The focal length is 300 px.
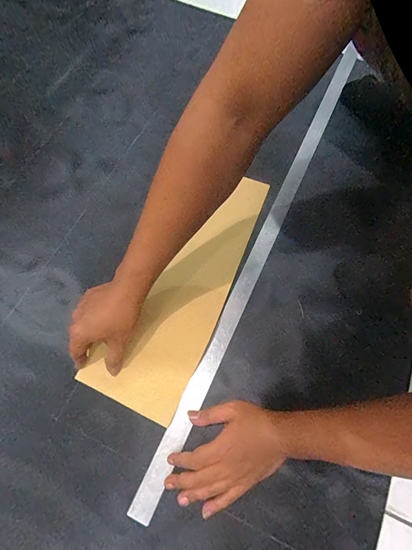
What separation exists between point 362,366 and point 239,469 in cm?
23.8

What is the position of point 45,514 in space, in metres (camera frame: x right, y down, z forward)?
(-0.239, 0.357, 0.451)

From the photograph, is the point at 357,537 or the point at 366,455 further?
the point at 357,537

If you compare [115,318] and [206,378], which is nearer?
[115,318]

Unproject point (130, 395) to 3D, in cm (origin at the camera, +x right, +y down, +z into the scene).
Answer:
(-10.8, 17.3, 43.3)

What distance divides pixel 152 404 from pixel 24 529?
26.9 centimetres

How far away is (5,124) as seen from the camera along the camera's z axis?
55.3cm

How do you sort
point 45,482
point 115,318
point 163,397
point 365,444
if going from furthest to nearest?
point 45,482 > point 163,397 > point 115,318 > point 365,444

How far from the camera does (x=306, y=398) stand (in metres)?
0.460

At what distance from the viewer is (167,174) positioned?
30.9 cm

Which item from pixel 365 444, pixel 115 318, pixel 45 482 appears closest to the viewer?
pixel 365 444

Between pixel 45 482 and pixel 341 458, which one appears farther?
pixel 45 482

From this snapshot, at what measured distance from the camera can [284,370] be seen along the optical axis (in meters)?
0.471

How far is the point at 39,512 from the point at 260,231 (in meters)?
0.557

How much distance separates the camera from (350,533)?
15.04 inches

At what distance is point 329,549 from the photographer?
38.1cm

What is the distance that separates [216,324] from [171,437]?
0.549 feet

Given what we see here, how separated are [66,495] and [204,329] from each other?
1.093ft

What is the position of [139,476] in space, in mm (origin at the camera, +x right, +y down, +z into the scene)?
(-105, 314, 472)

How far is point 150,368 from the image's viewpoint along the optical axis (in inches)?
17.14

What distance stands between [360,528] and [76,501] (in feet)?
1.312

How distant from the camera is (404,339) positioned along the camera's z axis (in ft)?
1.486

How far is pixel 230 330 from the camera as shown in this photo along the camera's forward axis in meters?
0.465
